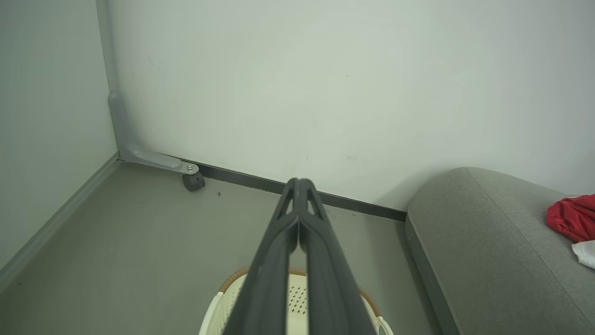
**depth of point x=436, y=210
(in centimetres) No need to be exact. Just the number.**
61

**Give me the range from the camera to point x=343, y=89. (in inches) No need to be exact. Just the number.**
22

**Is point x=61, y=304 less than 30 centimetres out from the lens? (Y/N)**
N

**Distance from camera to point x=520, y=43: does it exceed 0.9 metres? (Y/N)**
N

